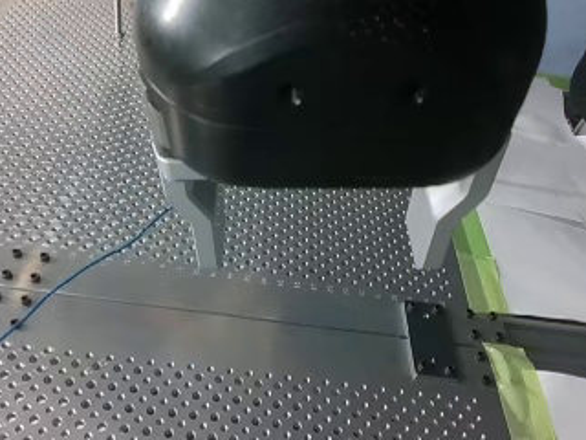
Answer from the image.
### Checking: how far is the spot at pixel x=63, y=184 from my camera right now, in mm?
Approximately 699 mm.

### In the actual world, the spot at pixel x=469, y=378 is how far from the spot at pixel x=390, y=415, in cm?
Approximately 10.9 cm.

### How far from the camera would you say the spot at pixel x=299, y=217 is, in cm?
Somewhere near 74.1 cm.

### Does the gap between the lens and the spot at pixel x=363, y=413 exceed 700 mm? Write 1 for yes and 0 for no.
0

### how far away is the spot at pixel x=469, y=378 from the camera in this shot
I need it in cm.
I'd estimate 61.0 cm.

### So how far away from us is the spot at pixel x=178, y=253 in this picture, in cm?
I'd say 65.6 cm.

